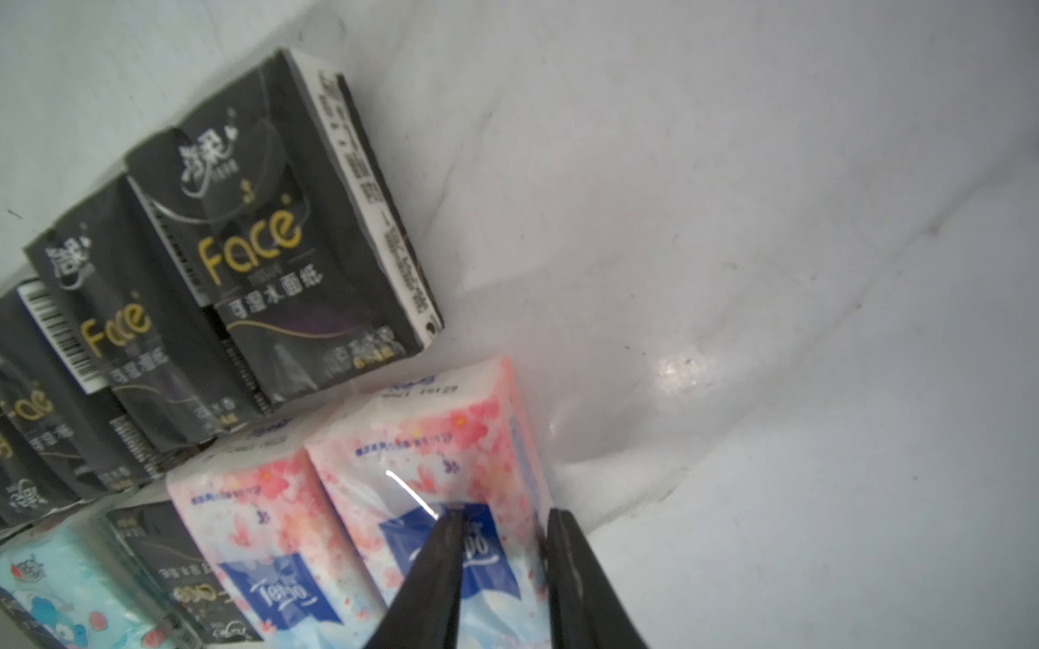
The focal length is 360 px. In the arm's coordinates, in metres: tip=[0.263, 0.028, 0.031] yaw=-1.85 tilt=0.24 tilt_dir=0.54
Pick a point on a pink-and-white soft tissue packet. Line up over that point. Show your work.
Pink-and-white soft tissue packet: pixel (434, 444)
Where the gripper would land: (508, 533)
Gap right in the picture ≈ -0.017 m
Gap up in the picture ≈ 0.025 m
Picture right, in the arm's axes = (cos(yaw), sin(yaw)) = (cos(-1.85), sin(-1.85)) = (-0.276, -0.961)
Picture up, in the arm's axes = (-sin(yaw), cos(yaw)) = (0.961, -0.276)
Move = gap right · picture right + gap up · picture up = -0.017 · (-0.276, -0.961) + 0.025 · (0.961, -0.276) = (0.029, 0.009) m
Target = tip + move = (0.263, 0.028) + (0.029, 0.009) = (0.292, 0.037) m
Length of the move = √(0.029² + 0.009²) = 0.030 m
Lined up to begin with (within 0.02 m)? 0.030 ≥ 0.02, so no
